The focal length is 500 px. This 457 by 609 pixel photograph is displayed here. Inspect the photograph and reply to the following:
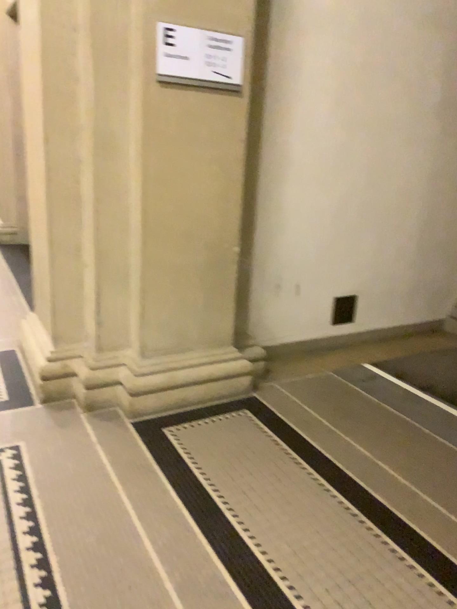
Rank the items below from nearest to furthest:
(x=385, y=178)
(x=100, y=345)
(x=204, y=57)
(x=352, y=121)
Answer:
1. (x=204, y=57)
2. (x=100, y=345)
3. (x=352, y=121)
4. (x=385, y=178)

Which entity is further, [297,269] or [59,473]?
[297,269]

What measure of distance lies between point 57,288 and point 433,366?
2568mm

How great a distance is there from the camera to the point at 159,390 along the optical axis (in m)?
2.55

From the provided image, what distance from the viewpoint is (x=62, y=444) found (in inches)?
89.1

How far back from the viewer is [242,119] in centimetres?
241

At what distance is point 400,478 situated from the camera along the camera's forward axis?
85.7 inches

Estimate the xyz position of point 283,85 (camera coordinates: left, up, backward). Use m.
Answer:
(-0.31, 1.18, -2.79)

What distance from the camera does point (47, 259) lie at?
2562 millimetres

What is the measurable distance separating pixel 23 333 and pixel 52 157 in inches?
54.9

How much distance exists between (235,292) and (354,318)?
1.20m

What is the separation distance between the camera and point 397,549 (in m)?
1.77

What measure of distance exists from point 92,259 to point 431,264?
99.4 inches

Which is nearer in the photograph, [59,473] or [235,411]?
[59,473]

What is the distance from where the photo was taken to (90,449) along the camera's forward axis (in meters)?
2.24

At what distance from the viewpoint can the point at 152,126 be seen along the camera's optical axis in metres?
2.31

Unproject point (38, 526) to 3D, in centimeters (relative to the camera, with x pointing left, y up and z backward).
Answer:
(67, -80, -177)

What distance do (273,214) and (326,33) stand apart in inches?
40.9

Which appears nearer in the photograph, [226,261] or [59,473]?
[59,473]

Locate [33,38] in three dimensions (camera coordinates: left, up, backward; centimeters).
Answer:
(91, 122, -235)

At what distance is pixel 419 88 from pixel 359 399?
2027 mm

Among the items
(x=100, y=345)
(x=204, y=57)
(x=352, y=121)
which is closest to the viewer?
(x=204, y=57)

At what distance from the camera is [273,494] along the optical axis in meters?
2.03
